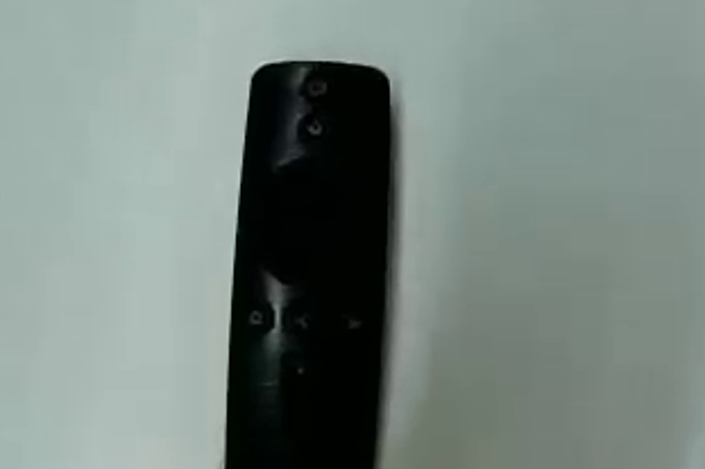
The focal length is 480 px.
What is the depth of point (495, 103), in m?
0.129
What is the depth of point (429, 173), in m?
0.128
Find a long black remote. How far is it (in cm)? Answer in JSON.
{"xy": [313, 220], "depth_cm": 11.1}
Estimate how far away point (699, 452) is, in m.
0.115
